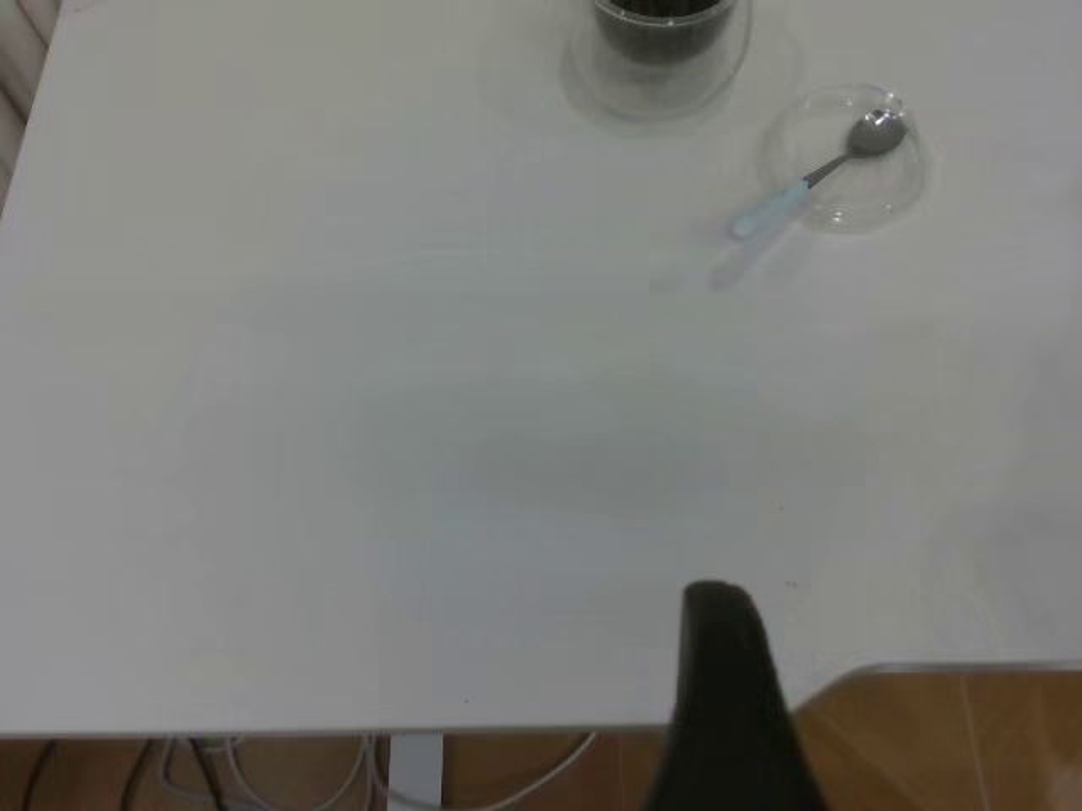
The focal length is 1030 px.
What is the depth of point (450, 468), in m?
0.511
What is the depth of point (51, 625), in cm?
49.0
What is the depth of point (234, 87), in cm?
61.6
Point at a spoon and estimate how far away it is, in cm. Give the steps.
Position in the image: (881, 130)
Edge pixels: (729, 229), (899, 119)
Size in the image = sqrt((899 - 729)**2 + (229 - 119)**2) = 202 px
Physical size ~ 11.3 cm
Depth = focal length * physical size / size in the image = 1030 * 11.3 / 202 = 57.6 cm
